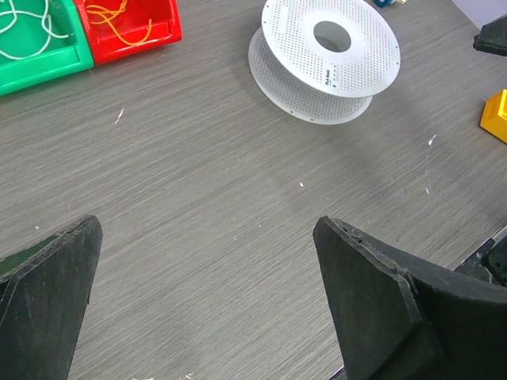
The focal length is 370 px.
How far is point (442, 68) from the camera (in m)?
0.611
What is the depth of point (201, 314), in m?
0.377
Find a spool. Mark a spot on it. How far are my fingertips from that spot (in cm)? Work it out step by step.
Where the fingertips would meet: pixel (213, 223), depth: about 14.9 cm
Spool: pixel (324, 50), depth: about 47.3 cm
Forward = object depth - fingertip depth = 47.3 - 14.9 = 32.4 cm
Right of the fingertips: about 13.7 cm
Down from the fingertips: about -18.4 cm
Straight-line distance = sqrt(forward^2 + right^2 + down^2) = sqrt(32.4^2 + 13.7^2 + (-18.4)^2) = 39.7 cm
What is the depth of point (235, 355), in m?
0.368
